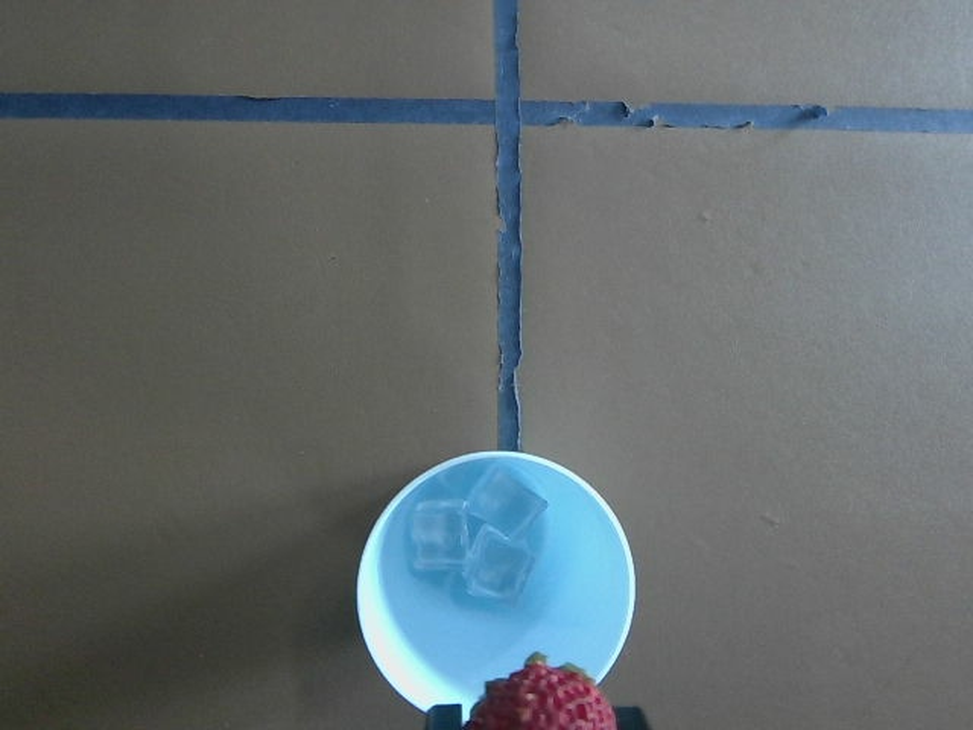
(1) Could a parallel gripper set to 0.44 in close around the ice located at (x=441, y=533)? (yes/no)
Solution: no
